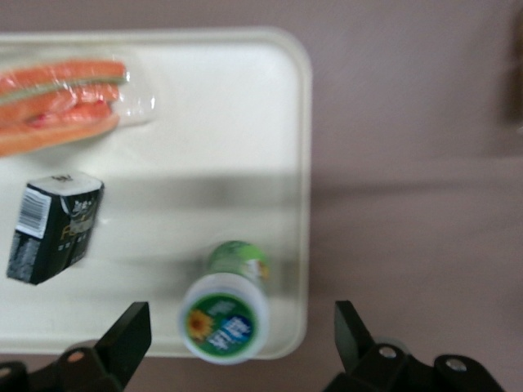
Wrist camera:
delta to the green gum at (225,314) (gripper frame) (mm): left: 15, down: 23, forward: 33
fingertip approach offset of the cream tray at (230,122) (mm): 102
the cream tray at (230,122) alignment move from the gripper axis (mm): left: 18, up: 98
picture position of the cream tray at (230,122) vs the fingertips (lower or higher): higher
